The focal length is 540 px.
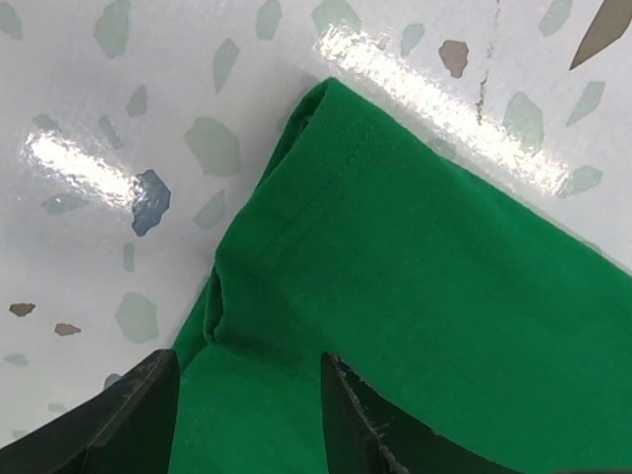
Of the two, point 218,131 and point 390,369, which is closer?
point 218,131

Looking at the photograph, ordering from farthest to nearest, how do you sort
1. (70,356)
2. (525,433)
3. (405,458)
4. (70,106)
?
(525,433), (70,356), (70,106), (405,458)

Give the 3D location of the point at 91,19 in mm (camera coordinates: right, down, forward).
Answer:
(-65, -62, 153)

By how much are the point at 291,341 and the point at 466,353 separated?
64 millimetres

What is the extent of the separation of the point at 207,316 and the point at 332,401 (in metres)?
0.077

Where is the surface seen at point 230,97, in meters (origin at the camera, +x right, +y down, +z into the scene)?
(-0.026, -0.042, 0.164)

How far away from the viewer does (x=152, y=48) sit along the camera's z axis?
157 millimetres

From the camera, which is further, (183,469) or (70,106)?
(183,469)

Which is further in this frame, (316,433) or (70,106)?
(316,433)

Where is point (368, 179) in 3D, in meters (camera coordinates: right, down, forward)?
(0.016, -0.017, 0.169)

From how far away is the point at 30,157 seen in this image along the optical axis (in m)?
0.163

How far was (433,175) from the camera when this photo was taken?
0.168 meters

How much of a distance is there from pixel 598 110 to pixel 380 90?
0.070 m

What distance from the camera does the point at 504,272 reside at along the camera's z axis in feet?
0.615

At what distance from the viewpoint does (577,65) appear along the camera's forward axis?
0.172 meters

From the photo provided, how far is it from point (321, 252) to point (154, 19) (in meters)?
0.086

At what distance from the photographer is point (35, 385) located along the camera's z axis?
7.37 inches

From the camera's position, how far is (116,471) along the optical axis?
0.083 metres

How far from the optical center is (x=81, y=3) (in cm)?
15.2

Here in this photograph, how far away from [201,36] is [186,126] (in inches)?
1.03

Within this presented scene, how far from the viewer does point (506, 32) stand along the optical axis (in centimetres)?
16.6

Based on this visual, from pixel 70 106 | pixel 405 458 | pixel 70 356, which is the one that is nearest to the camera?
pixel 405 458

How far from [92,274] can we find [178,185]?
0.143 ft
